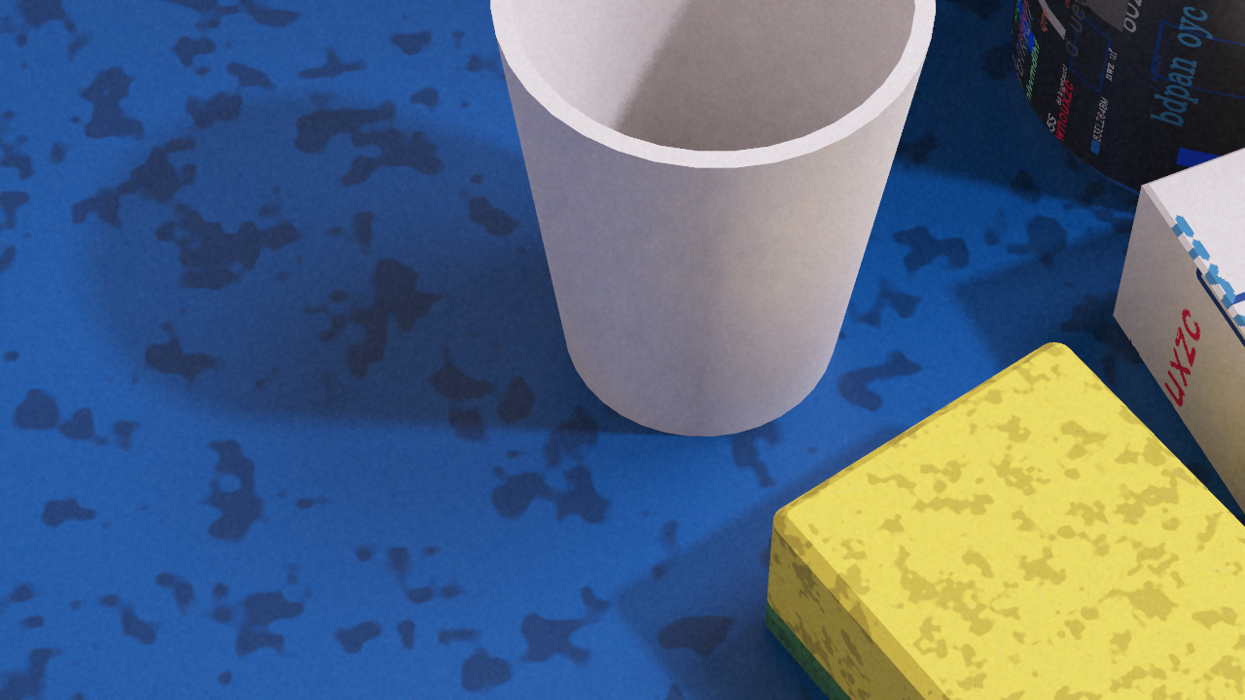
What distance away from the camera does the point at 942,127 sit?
0.557 m

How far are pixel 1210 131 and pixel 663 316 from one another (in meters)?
0.103

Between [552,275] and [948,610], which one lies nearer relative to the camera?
[948,610]

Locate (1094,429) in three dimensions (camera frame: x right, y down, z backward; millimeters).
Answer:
(72, 12, -482)

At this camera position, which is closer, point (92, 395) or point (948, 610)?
point (948, 610)

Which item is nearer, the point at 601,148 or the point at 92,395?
the point at 601,148

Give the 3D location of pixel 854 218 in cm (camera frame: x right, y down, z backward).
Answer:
(3.5, -2.0, -47.7)

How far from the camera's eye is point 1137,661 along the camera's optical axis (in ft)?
1.505

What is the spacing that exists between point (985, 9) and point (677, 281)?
0.124 meters

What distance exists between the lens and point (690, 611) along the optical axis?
501mm

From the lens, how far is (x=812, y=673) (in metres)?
0.491

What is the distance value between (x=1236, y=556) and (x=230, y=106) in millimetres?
198

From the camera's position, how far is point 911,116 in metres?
0.559

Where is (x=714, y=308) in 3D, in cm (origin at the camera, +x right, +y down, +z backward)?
(1.4, -0.6, -48.2)

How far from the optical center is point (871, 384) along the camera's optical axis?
526 millimetres

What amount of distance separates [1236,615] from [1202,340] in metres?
0.056

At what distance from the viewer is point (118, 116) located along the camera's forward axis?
21.98 inches

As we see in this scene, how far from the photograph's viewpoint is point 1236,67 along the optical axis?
51.0 cm

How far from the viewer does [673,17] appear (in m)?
0.507

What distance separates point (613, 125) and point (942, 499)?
0.289 feet

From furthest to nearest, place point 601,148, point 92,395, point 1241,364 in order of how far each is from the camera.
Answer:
point 92,395 > point 1241,364 > point 601,148

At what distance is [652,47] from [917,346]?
0.224ft

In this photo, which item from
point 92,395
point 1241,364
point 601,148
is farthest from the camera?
point 92,395
